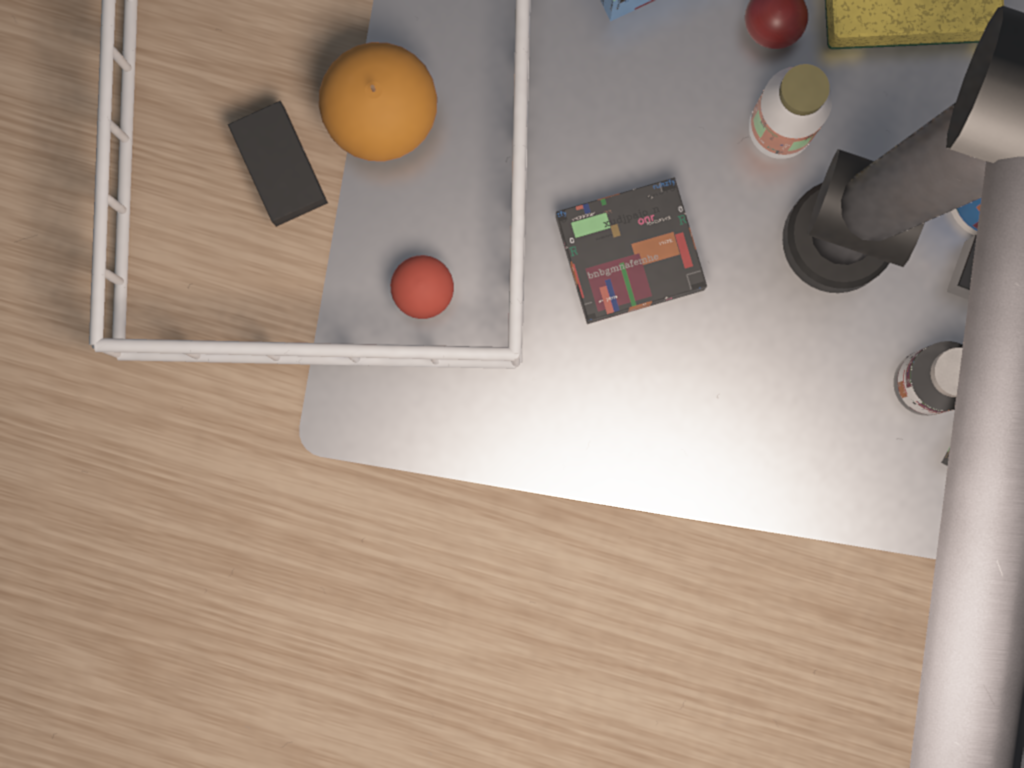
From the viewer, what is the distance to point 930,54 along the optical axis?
4.443ft

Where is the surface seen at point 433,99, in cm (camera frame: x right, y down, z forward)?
(-5.2, -18.8, 130.8)

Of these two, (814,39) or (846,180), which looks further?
(814,39)

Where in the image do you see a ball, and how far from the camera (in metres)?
(776, 22), 1.315 metres

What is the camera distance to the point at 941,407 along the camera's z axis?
126.4cm

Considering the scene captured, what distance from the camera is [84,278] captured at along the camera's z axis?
4.436 feet

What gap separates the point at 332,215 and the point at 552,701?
36.2cm

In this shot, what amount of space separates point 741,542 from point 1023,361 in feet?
2.011

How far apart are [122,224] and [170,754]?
359 millimetres

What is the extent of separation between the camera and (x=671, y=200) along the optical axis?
1322 millimetres

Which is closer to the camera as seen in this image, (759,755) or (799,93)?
(799,93)

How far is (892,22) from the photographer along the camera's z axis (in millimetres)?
1318

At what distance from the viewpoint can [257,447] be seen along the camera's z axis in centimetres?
134.3

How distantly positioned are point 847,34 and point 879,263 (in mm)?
155

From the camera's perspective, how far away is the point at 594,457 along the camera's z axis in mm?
1338

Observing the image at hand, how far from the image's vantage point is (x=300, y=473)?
52.81 inches

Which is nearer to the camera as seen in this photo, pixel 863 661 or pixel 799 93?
pixel 799 93

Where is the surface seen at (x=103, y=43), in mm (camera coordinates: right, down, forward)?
(-265, -220, 1282)
